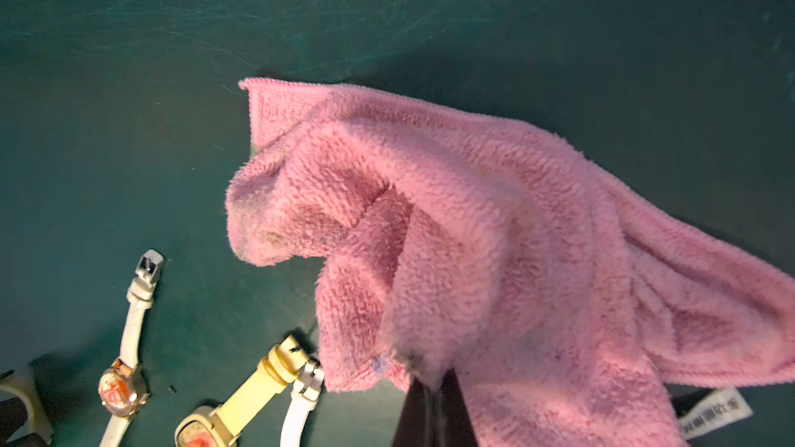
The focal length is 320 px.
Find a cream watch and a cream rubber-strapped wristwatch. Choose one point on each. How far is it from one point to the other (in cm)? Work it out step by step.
Cream watch: at (206, 434), depth ≈ 17.9 cm
Cream rubber-strapped wristwatch: at (120, 389), depth ≈ 19.1 cm
Gap across the image ≈ 6.2 cm
Depth gap = 19.1 − 17.9 = 1.2 cm
Distance = √(gap across the image² + depth gap²) = √(6.2² + 1.2²) = 6.3 cm
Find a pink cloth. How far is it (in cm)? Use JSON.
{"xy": [485, 287], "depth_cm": 9.2}
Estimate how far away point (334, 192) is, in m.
0.12
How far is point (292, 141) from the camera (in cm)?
14.7
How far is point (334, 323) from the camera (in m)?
0.12
